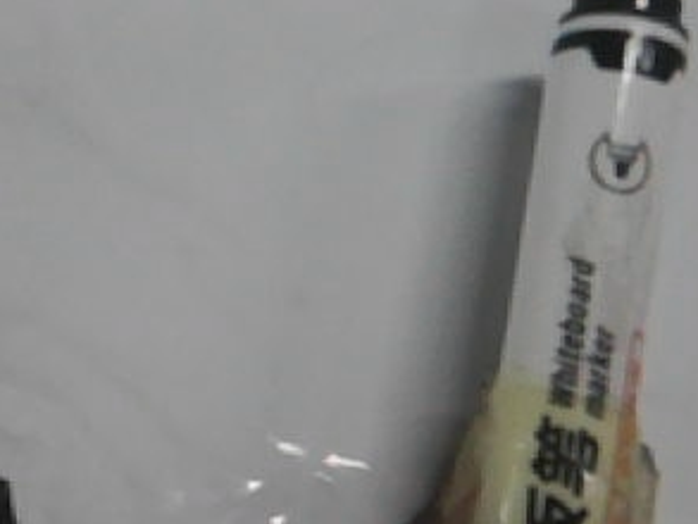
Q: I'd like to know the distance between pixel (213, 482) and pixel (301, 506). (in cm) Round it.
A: I get 1 cm.
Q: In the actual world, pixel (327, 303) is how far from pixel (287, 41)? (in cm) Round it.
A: Estimated: 3 cm.
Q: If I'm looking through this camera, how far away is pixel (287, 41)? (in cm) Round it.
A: That's 14 cm.
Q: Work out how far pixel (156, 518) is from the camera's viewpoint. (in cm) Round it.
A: About 13 cm from the camera.
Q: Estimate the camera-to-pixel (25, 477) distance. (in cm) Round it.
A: I'd estimate 13 cm.
